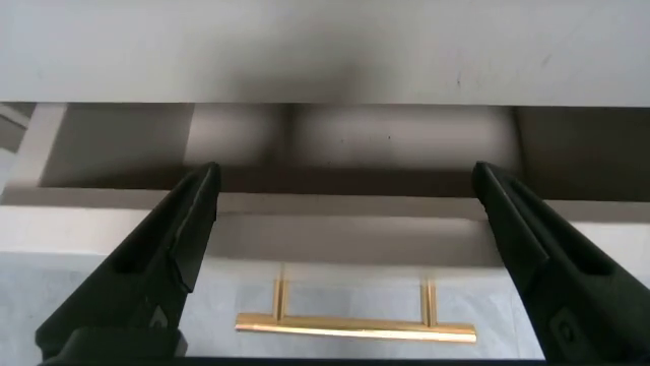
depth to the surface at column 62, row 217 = 0.147 metres
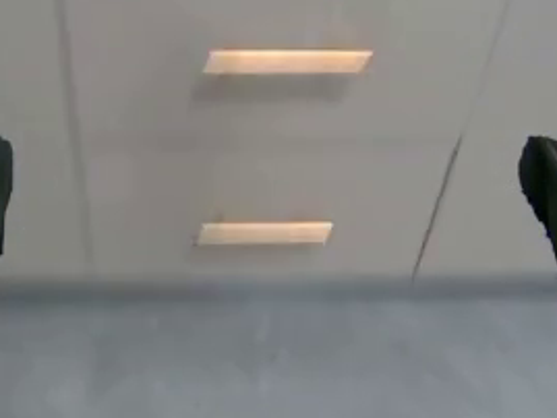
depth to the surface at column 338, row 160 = 0.775 metres
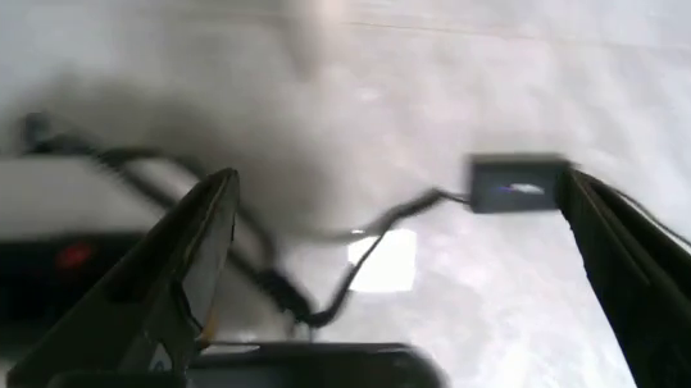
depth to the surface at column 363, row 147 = 0.789 metres
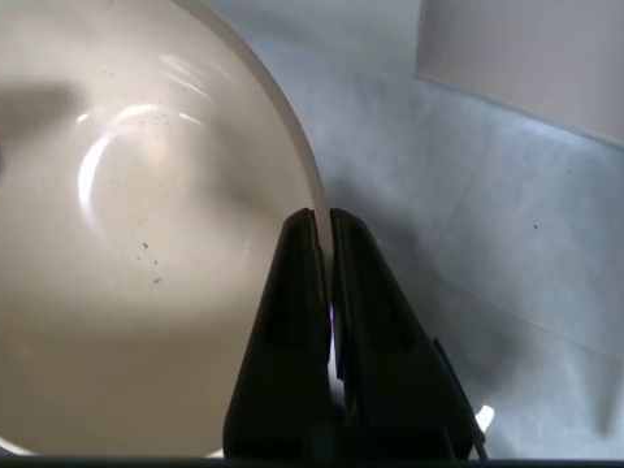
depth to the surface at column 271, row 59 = 0.722 metres
